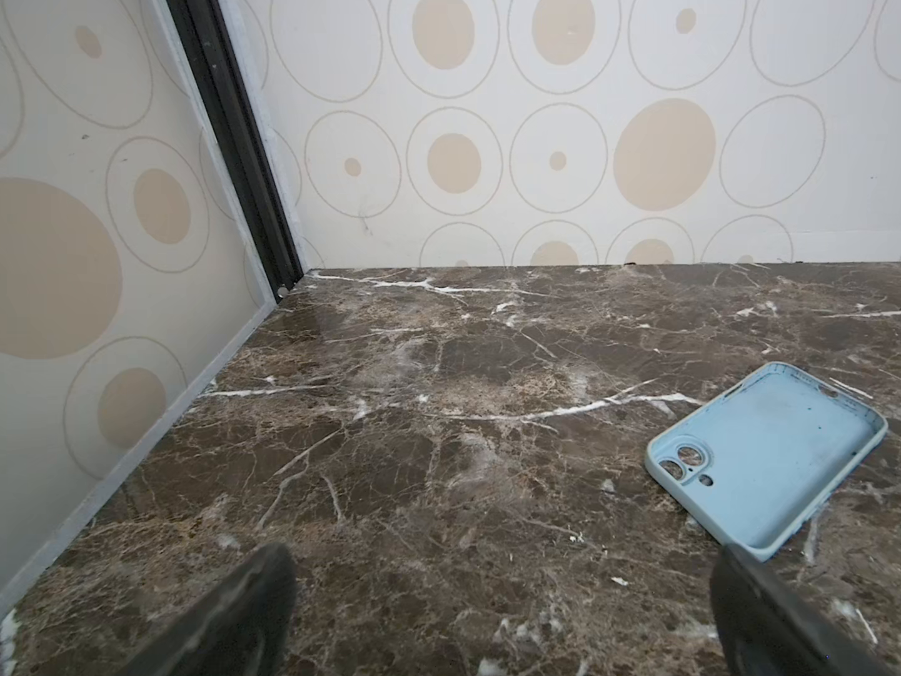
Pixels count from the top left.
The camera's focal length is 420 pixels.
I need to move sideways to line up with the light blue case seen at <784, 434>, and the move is 17.8 centimetres right.
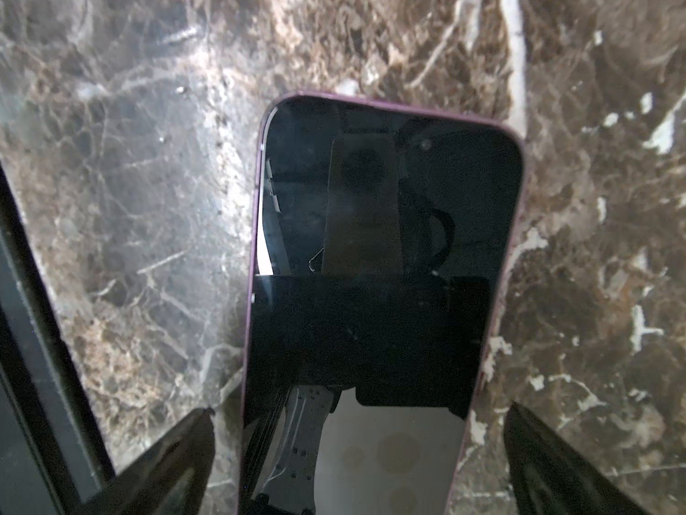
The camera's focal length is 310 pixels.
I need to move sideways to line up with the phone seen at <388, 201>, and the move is 1.0 centimetres right.
